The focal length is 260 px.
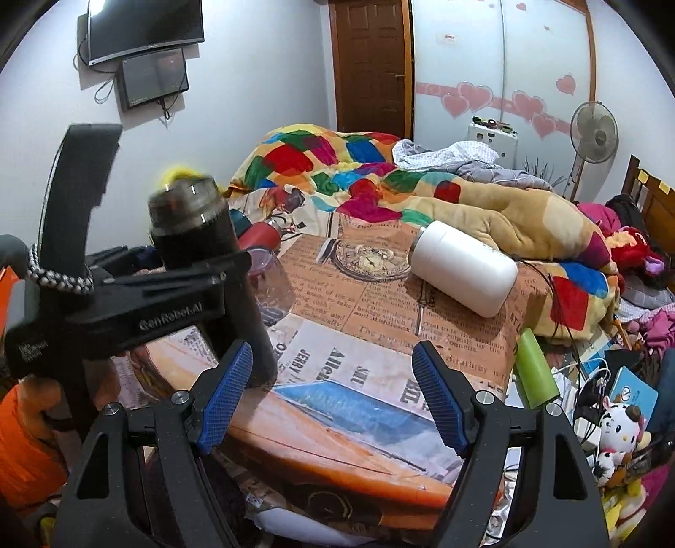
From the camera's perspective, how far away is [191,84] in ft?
3.427

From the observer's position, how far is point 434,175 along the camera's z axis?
29.23 inches

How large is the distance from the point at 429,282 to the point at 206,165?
5.180 ft

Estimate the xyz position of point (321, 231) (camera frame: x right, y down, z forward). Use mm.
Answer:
(-19, -115, 626)

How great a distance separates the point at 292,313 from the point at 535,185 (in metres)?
0.802

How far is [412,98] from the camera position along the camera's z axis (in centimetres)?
160.8

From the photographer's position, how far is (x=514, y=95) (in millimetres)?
1186

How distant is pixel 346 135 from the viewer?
3.500 ft

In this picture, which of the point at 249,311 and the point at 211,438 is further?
the point at 249,311

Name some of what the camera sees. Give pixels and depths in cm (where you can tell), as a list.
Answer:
- quilt [380,181]: 79.2 cm
- clear glass [270,287]
- white cup [464,270]: 28.0 cm

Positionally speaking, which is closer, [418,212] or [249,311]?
[249,311]

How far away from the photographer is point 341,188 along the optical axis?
83.6 centimetres

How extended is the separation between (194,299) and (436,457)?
0.252m

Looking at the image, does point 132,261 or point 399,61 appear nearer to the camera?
point 132,261

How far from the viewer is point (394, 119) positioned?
2.296 metres

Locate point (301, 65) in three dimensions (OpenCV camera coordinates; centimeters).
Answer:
(-26.3, -201.1, 183.6)

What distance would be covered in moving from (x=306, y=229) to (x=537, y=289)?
53.7cm

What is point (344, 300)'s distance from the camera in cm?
35.4
